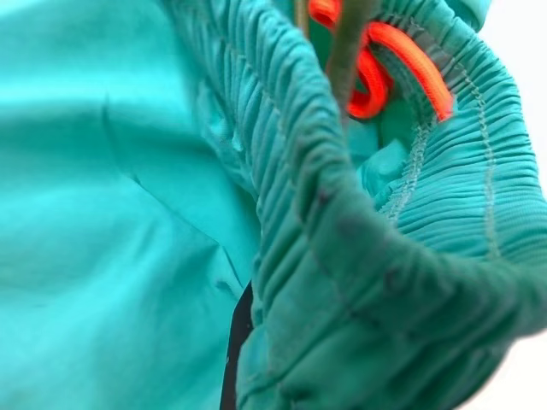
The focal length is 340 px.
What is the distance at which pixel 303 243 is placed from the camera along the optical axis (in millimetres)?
61

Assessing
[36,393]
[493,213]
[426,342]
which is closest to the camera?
[426,342]

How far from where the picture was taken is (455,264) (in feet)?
0.176

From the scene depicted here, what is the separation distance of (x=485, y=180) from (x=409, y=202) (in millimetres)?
18

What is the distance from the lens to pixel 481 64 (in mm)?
90

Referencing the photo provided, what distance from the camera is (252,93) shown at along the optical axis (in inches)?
2.75

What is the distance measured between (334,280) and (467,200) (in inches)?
1.75

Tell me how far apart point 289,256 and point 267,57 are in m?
0.038

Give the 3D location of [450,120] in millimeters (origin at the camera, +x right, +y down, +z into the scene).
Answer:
(50, -24, 94)

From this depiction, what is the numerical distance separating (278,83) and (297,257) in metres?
0.033

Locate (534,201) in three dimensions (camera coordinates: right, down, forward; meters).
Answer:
(0.057, -0.001, 0.072)

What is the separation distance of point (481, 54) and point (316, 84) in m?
0.058

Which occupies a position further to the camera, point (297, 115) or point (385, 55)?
point (385, 55)

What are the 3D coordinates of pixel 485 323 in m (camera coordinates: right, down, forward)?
(0.034, 0.019, 0.054)

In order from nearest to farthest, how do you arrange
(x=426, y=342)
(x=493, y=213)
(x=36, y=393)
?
(x=426, y=342)
(x=493, y=213)
(x=36, y=393)

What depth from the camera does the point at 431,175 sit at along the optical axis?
0.298 feet

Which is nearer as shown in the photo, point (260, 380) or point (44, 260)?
point (260, 380)

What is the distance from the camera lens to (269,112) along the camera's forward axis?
66 millimetres

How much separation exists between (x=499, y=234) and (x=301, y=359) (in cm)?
5.0

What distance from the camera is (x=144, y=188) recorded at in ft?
0.356

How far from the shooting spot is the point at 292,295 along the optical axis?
0.062 m

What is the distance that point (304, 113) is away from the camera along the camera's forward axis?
2.43 inches

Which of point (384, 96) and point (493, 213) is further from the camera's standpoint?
point (384, 96)
